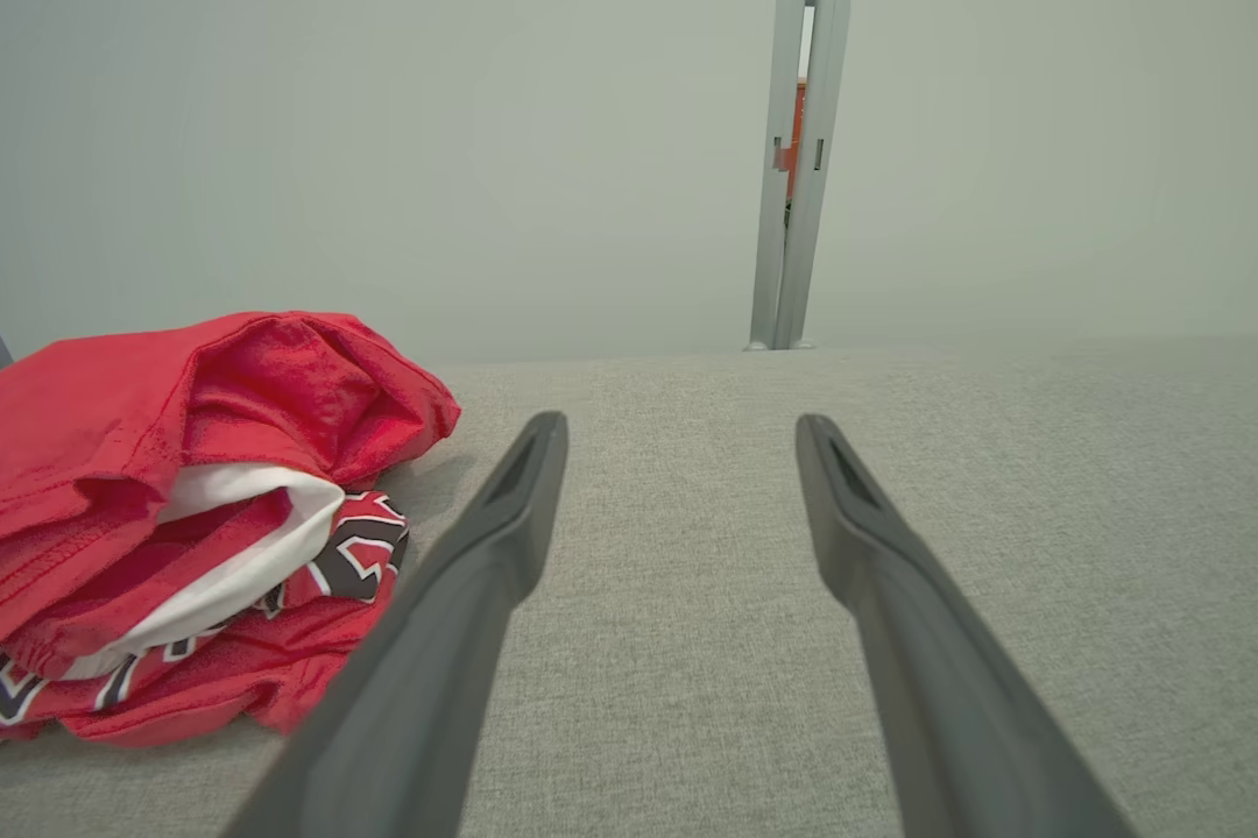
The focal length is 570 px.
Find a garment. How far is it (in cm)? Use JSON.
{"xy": [139, 513], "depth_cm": 16.4}
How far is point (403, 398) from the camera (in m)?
0.26
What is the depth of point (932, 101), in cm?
65.0
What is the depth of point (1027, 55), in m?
0.63
